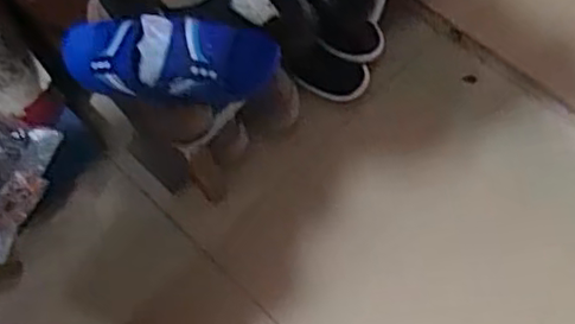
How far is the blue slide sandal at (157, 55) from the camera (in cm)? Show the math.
Edges: (60, 47), (280, 70)
True size ~ 29.0 cm
Size in pixels = sqrt((280 - 60)**2 + (70 - 47)**2) = 221 px
Focal length ~ 760 px
Depth = focal length * true size / size in pixels = 760 * 29.0 / 221 = 99.7 cm
